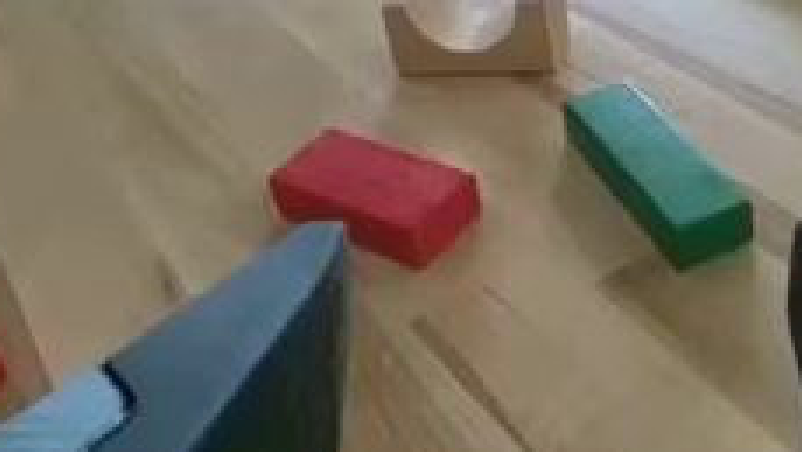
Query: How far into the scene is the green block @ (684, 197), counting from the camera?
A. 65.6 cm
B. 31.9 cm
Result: B
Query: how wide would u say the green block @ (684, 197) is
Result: 2.7 cm
